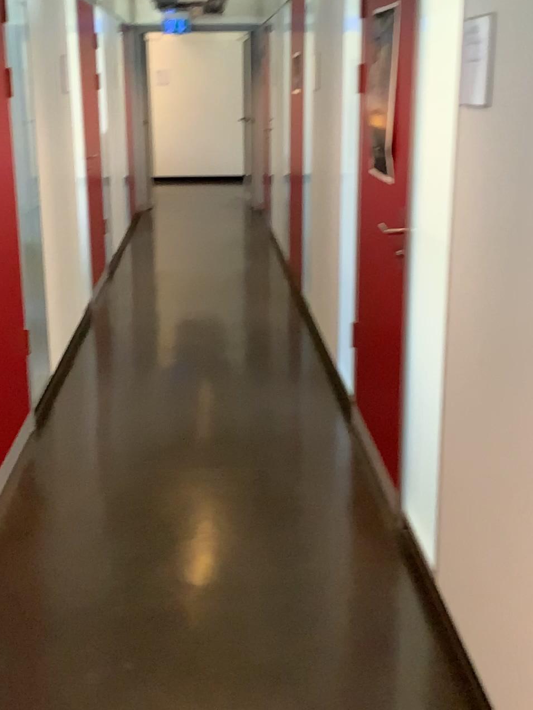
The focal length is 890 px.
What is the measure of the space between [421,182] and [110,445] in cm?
199

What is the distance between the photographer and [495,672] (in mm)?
2097

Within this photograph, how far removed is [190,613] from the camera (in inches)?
108

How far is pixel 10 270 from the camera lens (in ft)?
12.4

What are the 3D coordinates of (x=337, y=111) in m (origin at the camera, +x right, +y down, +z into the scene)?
(0.35, -1.20, 4.32)

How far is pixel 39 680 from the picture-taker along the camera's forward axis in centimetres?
243

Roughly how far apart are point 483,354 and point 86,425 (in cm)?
245

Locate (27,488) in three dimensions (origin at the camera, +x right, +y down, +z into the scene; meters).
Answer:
(-0.95, 0.53, 3.55)

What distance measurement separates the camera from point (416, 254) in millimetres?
2712

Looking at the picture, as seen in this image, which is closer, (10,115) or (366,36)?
(366,36)

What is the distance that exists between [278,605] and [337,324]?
1.92m

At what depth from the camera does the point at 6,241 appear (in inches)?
146

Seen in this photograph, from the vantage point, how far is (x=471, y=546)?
2.31 meters

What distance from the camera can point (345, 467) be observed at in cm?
377

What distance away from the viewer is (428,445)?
8.47 feet

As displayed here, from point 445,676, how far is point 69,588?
118 cm

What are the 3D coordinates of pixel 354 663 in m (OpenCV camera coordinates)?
(0.24, 0.85, 2.53)

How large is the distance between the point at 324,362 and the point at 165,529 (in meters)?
1.94

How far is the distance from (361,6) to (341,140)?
99cm
